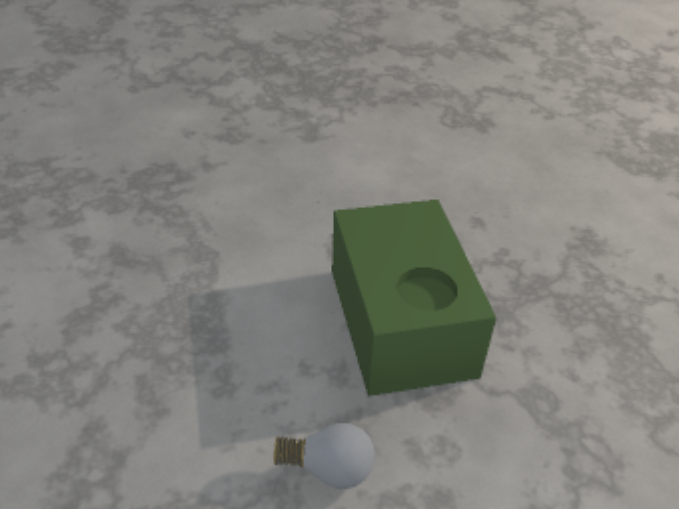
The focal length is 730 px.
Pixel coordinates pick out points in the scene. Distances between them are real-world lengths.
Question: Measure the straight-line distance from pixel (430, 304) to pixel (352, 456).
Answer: about 92 mm

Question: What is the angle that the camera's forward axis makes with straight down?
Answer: about 47°

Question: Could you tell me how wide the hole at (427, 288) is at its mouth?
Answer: about 32 mm

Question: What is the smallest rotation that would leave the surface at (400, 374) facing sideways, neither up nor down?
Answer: about 0°

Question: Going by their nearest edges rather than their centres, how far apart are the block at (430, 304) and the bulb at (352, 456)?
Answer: about 32 mm

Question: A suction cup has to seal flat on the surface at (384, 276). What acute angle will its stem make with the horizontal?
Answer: about 90°

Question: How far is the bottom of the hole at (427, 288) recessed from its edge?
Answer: about 7 mm

